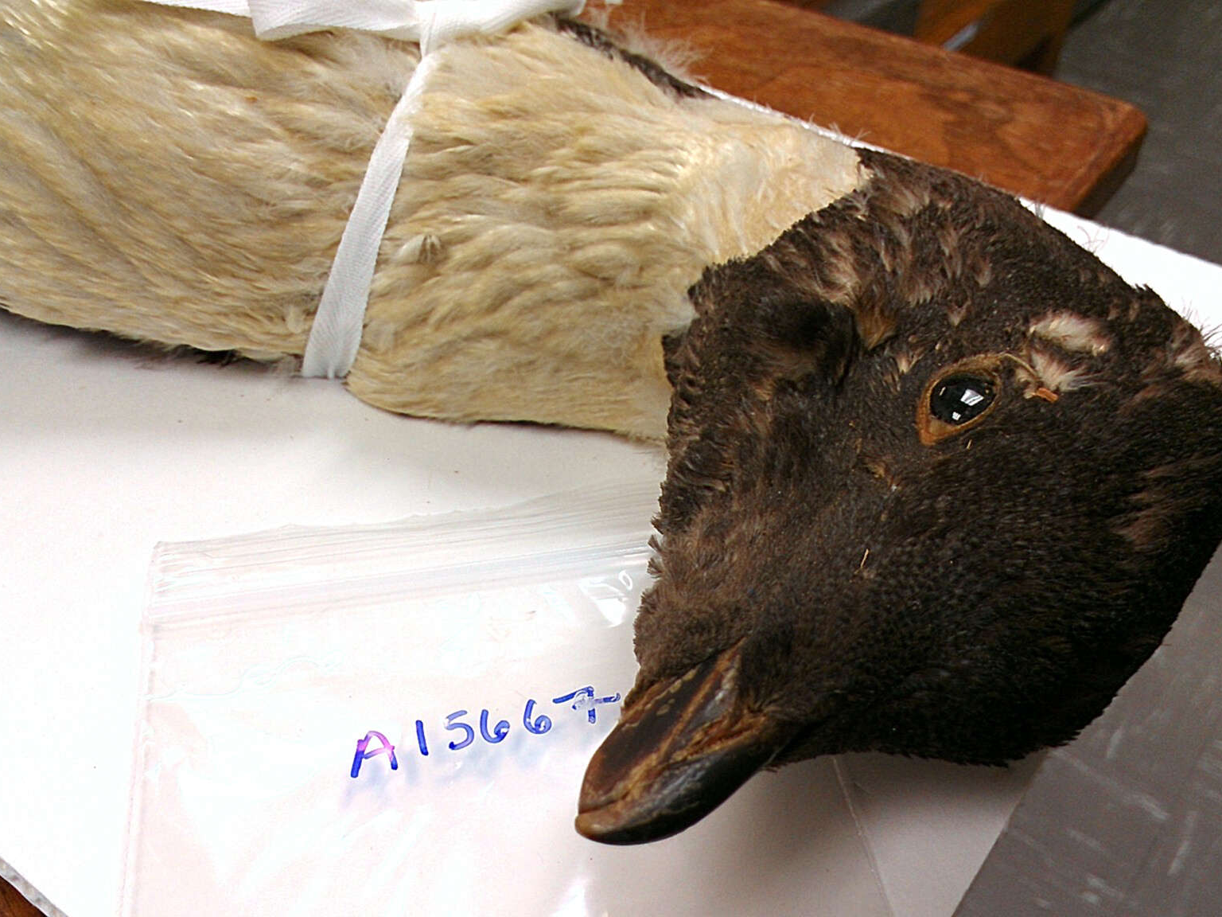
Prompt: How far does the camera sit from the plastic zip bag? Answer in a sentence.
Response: The plastic zip bag sits about 31.6 cm away.

